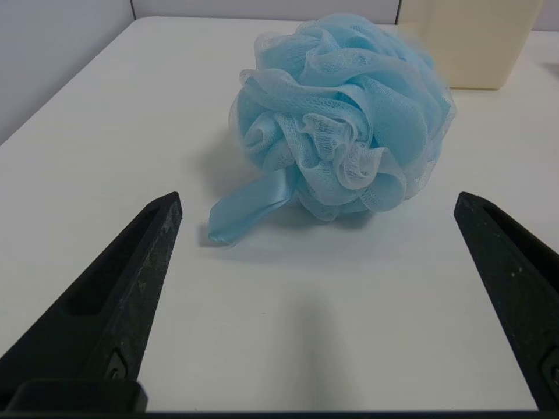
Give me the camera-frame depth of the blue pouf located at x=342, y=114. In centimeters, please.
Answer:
18.5
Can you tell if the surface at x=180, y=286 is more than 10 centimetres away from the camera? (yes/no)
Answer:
Yes.
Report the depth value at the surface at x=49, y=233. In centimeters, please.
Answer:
23.9
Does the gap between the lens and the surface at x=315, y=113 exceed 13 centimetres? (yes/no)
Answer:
Yes.
